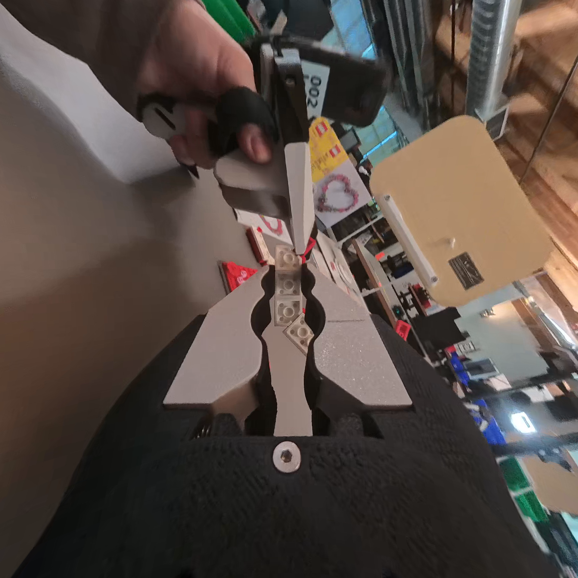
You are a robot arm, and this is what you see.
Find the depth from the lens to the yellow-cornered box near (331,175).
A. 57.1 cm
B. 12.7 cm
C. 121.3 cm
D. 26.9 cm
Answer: A
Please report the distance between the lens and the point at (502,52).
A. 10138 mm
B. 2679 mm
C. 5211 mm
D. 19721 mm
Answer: B
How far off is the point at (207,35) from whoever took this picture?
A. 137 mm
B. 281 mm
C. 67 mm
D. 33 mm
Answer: A
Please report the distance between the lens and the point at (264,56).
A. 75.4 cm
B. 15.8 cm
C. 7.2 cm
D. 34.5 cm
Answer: B
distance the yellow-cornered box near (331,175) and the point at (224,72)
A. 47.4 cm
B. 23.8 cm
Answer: A
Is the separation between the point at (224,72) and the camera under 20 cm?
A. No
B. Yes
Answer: B
